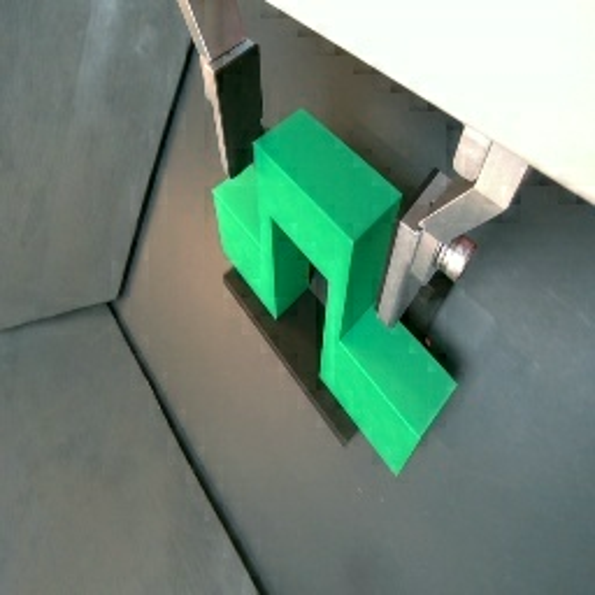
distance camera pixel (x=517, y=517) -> roughly 191 millimeters
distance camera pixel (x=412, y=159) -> roughly 216 millimeters
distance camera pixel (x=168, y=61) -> roughly 317 millimeters
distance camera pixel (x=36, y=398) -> roughly 369 millimeters
